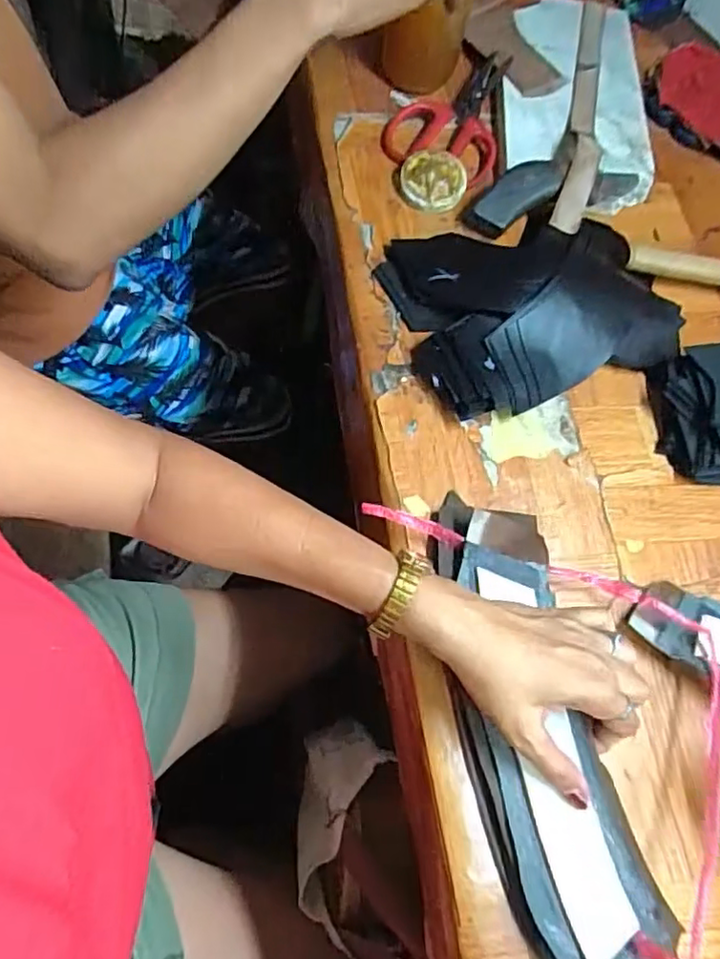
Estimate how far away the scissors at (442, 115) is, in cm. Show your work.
Edges: (474, 63), (474, 191)
Real size across the view ≈ 12.2 cm
Size in the image = 191 − 63 = 128 px
Focal length ≈ 610 px
Distance from the camera = focal length × real size / size in the image = 610 × 12.2 / 128 = 58.1 cm
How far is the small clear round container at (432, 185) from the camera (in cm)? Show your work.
Edges: (397, 182), (468, 182)
Real size across the view ≈ 6.3 cm
Size in the image = 468 − 397 = 71 px
Distance from the camera = focal length × real size / size in the image = 610 × 6.3 / 71 = 54.1 cm
